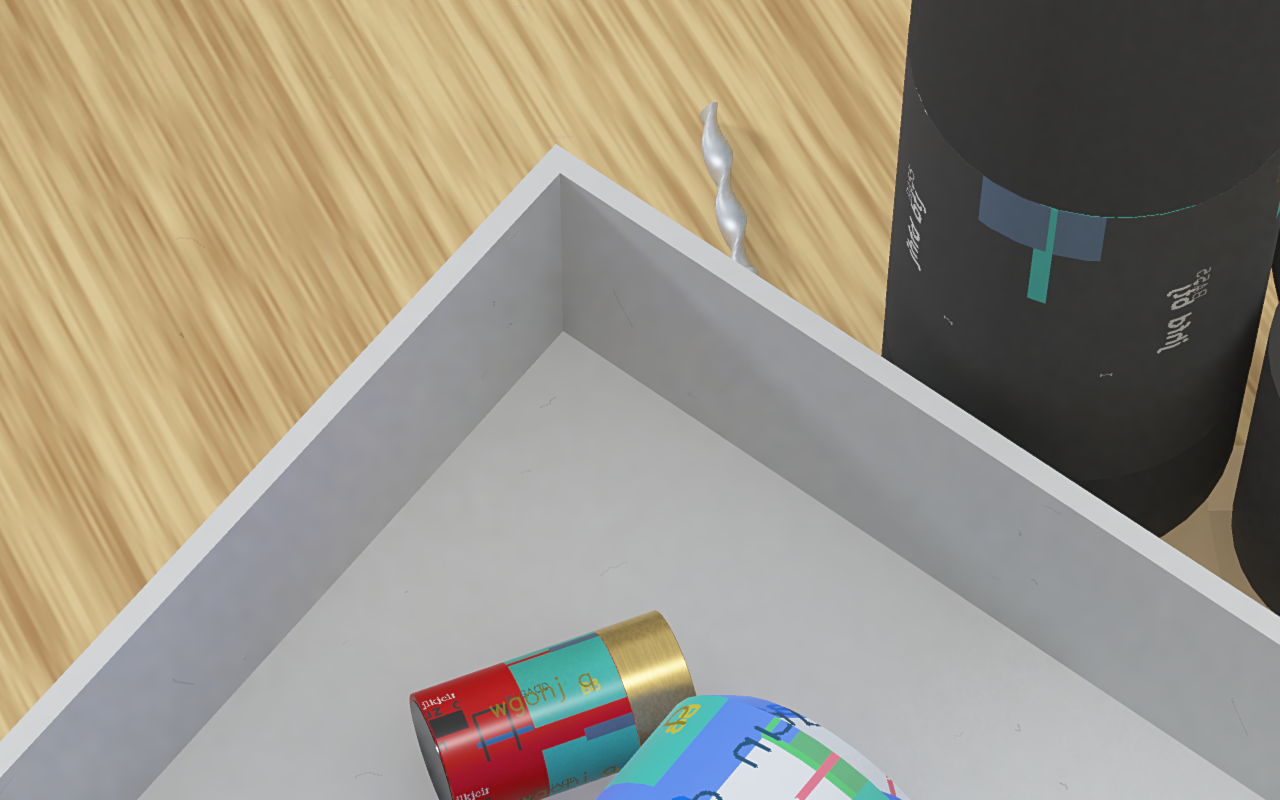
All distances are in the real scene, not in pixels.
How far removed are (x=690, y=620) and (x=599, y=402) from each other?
64 millimetres

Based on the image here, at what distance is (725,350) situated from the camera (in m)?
1.210

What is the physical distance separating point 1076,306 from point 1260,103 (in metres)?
0.075

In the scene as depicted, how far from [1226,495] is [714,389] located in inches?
5.01

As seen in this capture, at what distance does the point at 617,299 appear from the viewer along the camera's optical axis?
1.228 meters

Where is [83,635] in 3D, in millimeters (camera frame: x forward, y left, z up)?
(1222, 133, -56)

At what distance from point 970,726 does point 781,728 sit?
0.103 m

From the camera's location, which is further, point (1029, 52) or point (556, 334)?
point (556, 334)

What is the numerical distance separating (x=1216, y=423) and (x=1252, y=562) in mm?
39

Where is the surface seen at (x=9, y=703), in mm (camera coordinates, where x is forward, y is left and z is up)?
(1213, 149, -72)

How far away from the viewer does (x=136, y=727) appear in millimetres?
1171

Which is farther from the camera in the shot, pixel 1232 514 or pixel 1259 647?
pixel 1232 514

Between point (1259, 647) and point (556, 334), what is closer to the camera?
point (1259, 647)

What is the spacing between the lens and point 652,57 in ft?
4.283

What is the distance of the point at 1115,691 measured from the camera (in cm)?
120.8

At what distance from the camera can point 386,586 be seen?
1.225m

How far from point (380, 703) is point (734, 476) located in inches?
4.10

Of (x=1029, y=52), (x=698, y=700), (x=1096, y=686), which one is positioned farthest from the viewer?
(x=1096, y=686)

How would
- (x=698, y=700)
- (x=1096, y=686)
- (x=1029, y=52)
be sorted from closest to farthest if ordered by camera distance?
(x=1029, y=52) < (x=698, y=700) < (x=1096, y=686)

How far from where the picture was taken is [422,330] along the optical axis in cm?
118.2

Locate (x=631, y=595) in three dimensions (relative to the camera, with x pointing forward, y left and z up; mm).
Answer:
(1224, 2, -47)

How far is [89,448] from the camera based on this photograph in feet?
4.093

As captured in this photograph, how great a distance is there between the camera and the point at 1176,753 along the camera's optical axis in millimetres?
1204
